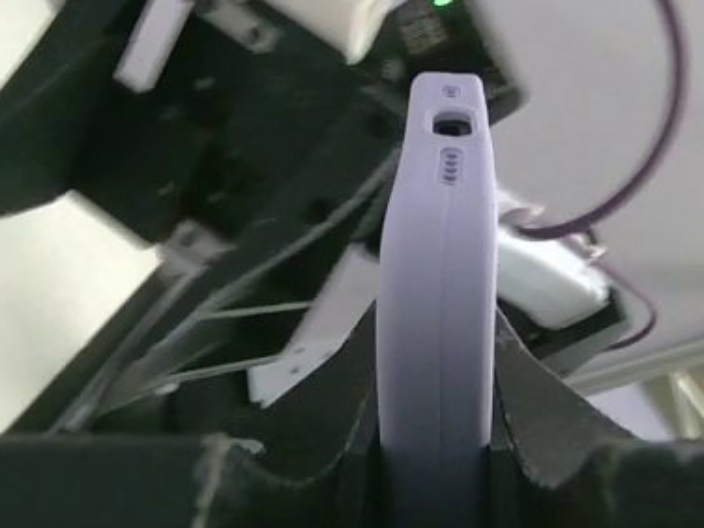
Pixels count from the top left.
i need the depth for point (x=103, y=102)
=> About 260 mm
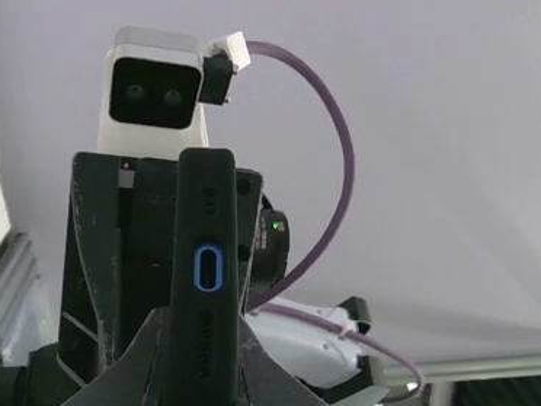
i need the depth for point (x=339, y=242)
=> About 864 mm
